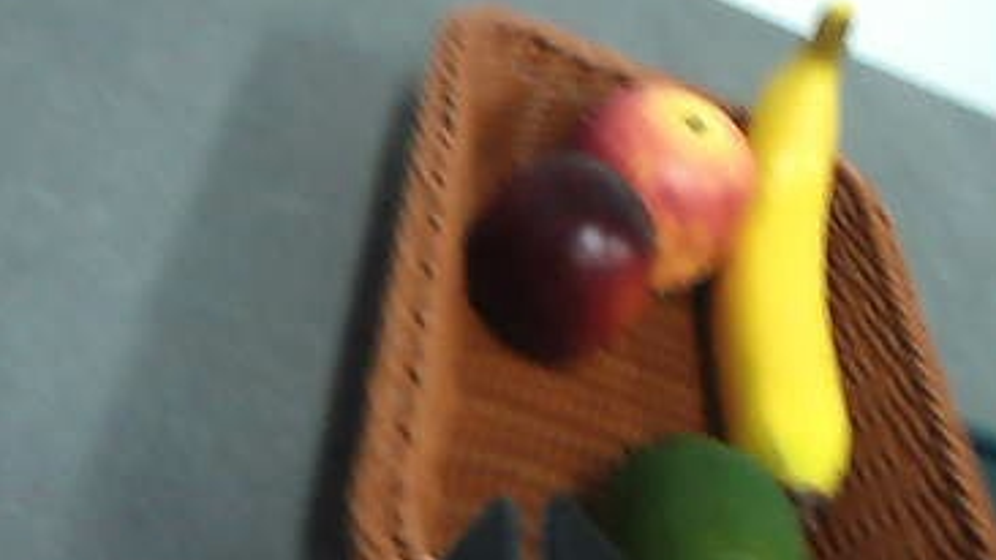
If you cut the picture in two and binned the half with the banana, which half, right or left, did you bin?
right
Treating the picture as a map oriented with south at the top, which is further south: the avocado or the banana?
the banana
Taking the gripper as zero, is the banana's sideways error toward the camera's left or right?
right
